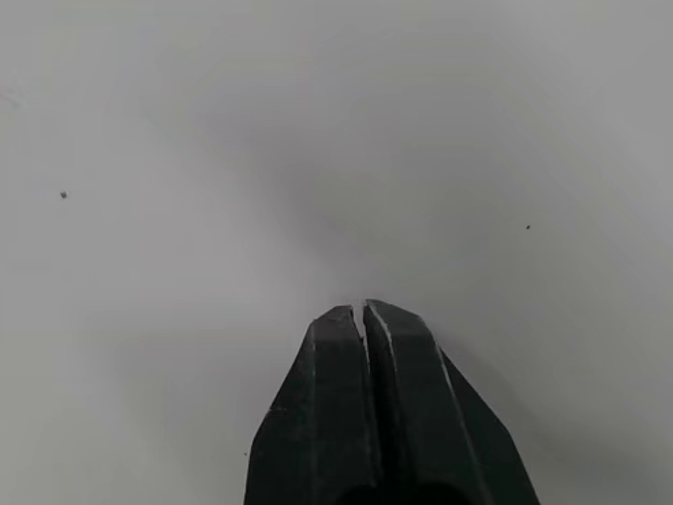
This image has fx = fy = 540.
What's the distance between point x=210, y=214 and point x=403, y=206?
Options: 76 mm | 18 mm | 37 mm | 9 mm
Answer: 37 mm
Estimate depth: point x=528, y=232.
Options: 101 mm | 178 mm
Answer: 101 mm
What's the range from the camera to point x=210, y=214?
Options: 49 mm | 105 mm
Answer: 105 mm
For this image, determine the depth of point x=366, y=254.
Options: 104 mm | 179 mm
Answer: 104 mm
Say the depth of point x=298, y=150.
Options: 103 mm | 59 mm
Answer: 103 mm
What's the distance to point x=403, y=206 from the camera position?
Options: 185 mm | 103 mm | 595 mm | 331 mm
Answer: 103 mm
